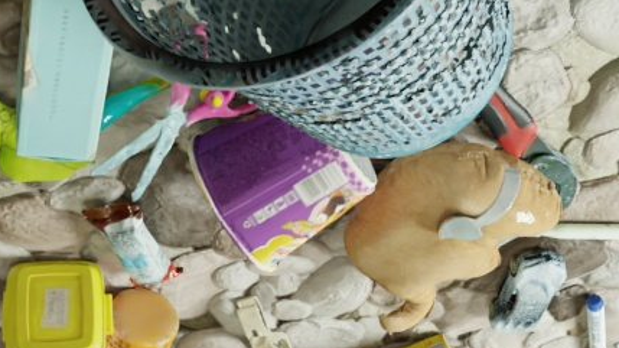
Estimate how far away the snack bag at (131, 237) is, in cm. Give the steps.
Edge pixels: (106, 204), (162, 281)
Actual size across the line of sight ≈ 7.4 cm
Size in the image = √((162 - 106)² + (281 - 204)²) = 95 px
Focal length ≈ 1320 px
Distance from the camera = focal length · actual size / size in the image = 1320 · 7.4 / 95 = 102.8 cm
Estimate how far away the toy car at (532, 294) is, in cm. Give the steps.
Edge pixels: (552, 247), (498, 330)
Actual size across the line of sight ≈ 8.7 cm
Size in the image = √((552 - 498)² + (330 - 247)²) = 99 px
Distance from the camera = focal length · actual size / size in the image = 1320 · 8.7 / 99 = 116.0 cm
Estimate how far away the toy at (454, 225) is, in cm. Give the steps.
Edge pixels: (380, 322), (559, 194)
Actual size across the line of sight ≈ 17.1 cm
Size in the image = √((559 - 380)² + (322 - 194)²) = 220 px
Distance from the camera = focal length · actual size / size in the image = 1320 · 17.1 / 220 = 102.6 cm
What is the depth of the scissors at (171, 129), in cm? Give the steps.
Edge pixels: (99, 175), (214, 86)
Actual size across the line of sight ≈ 9.4 cm
Size in the image = √((214 - 99)² + (175 - 86)²) = 145 px
Distance from the camera = focal length · actual size / size in the image = 1320 · 9.4 / 145 = 85.6 cm
